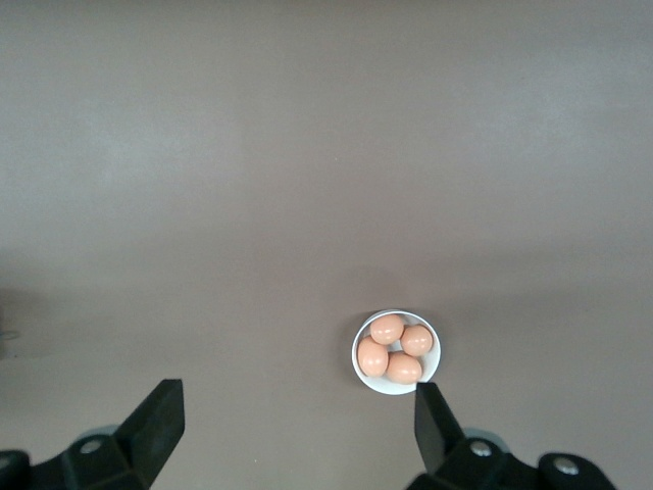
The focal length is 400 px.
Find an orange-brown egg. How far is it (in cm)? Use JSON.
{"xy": [404, 368], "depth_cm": 52.2}
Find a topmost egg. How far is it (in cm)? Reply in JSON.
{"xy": [386, 329], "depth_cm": 51.5}
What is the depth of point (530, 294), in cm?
56.2
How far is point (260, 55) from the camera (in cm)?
51.1
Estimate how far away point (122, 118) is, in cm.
52.4
